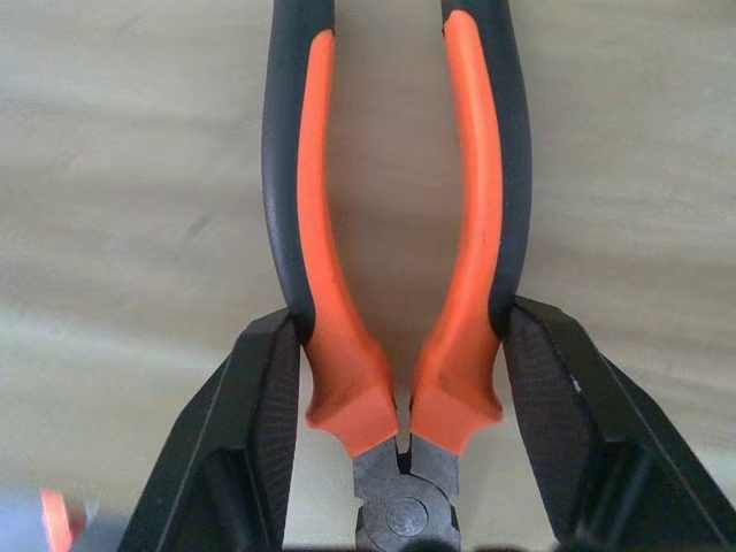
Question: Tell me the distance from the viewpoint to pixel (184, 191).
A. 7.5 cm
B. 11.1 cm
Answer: B. 11.1 cm

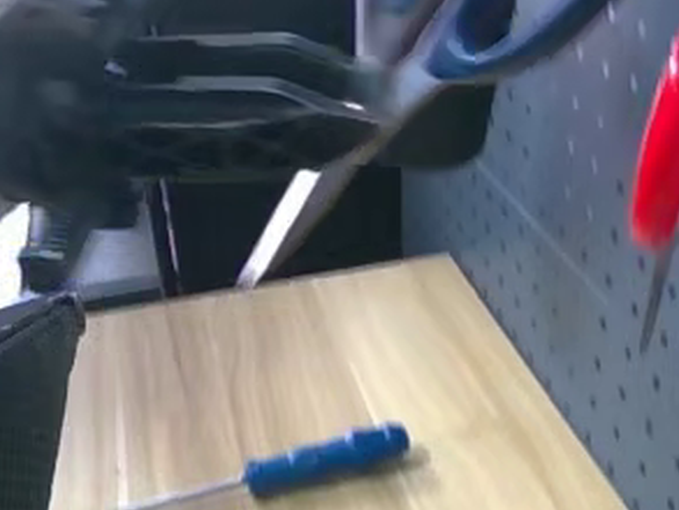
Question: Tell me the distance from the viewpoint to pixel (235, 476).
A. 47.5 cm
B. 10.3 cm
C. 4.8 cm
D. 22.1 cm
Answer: A. 47.5 cm

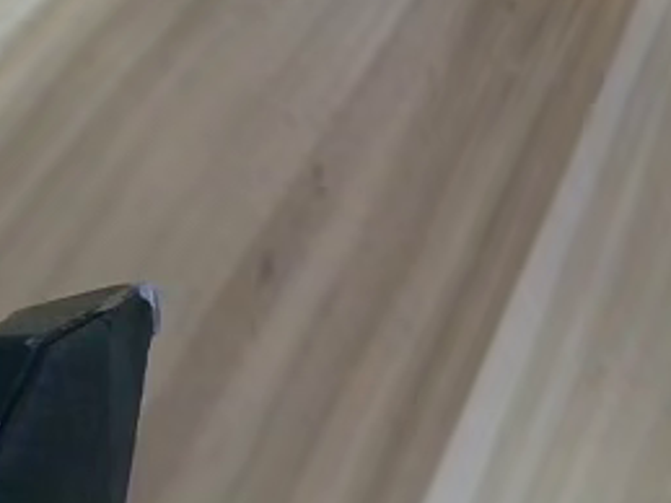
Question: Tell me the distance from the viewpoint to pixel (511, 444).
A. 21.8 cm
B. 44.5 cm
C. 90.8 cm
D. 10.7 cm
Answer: A. 21.8 cm

